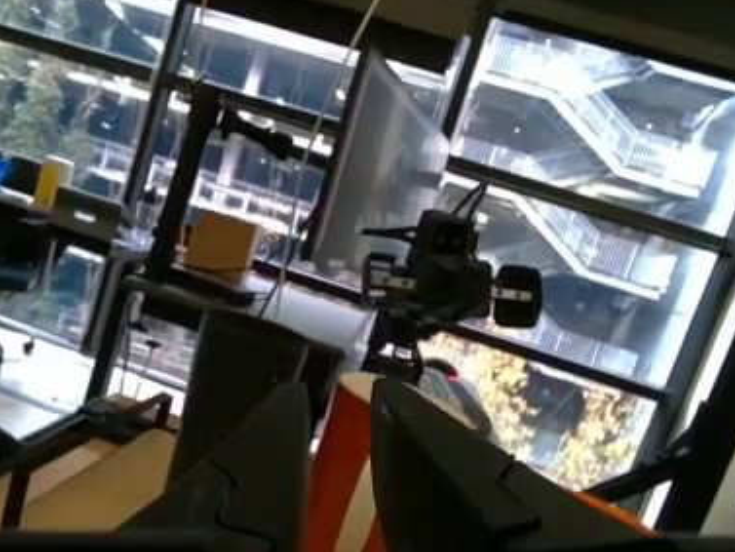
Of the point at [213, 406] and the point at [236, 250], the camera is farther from the point at [236, 250].
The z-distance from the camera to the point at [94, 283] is three hundred twenty-eight centimetres.
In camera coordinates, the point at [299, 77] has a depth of three hundred fifty centimetres.
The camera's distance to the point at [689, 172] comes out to three hundred fifty-seven centimetres.
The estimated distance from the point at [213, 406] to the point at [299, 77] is three hundred thirty-two centimetres.
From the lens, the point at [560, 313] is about three hundred sixty-one centimetres away.
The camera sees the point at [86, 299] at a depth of three hundred twenty-nine centimetres.
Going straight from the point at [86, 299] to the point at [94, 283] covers ten centimetres.
